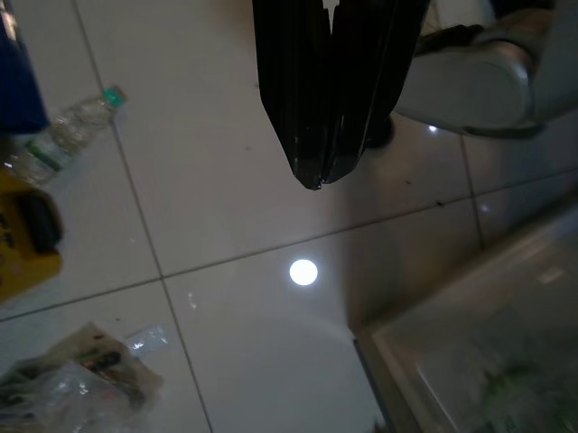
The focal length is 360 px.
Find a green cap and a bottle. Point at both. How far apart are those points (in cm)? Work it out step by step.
Green cap: at (113, 94), depth ≈ 55.6 cm
Bottle: at (34, 162), depth ≈ 53.2 cm
Gap across the image ≈ 15.3 cm
Depth gap = 55.6 - 53.2 = 2.4 cm
Total distance = √(gap across the image² + depth gap²) = √(15.3² + 2.4²) = 15.5 cm
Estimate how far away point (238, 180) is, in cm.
60.2
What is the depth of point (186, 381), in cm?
64.1
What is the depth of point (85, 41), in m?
0.556
